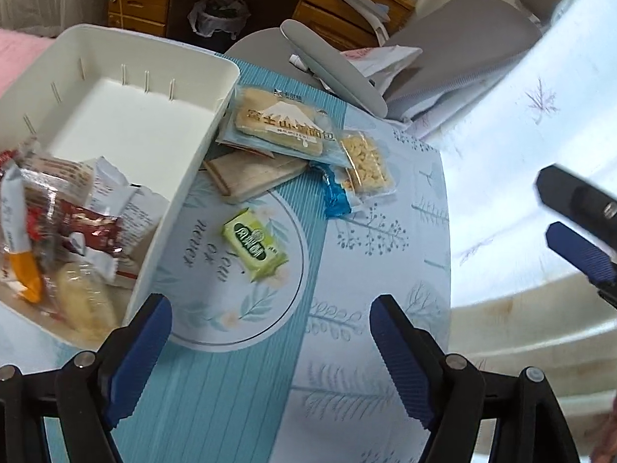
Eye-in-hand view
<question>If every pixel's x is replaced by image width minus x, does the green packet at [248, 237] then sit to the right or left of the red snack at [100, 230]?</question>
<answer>left</answer>
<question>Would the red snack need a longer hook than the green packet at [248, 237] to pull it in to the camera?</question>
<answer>no</answer>
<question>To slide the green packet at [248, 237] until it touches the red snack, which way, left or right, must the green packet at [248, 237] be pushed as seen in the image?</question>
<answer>left</answer>
